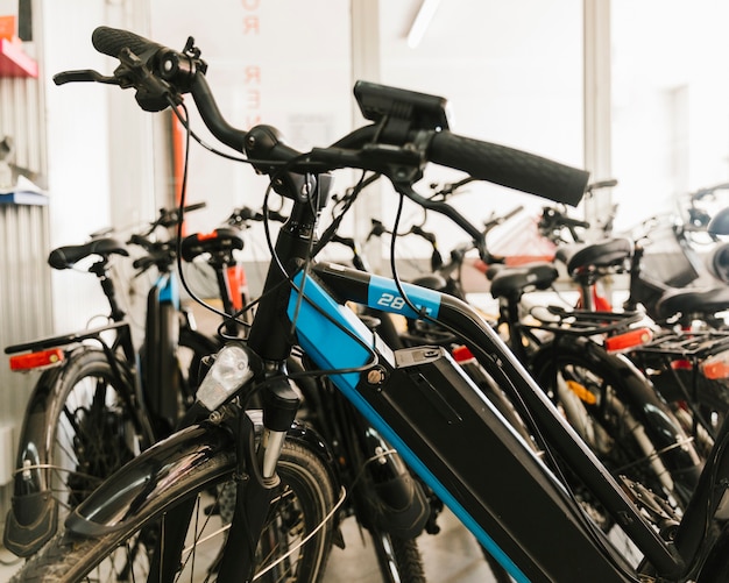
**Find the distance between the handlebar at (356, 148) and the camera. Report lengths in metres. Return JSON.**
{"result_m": 0.703}

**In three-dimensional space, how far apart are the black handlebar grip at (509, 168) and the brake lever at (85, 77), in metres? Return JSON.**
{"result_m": 0.417}

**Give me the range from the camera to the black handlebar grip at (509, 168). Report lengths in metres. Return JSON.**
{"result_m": 0.639}

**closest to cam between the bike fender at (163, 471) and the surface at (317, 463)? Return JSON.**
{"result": "bike fender at (163, 471)"}

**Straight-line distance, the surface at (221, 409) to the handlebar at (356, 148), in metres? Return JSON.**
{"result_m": 0.289}

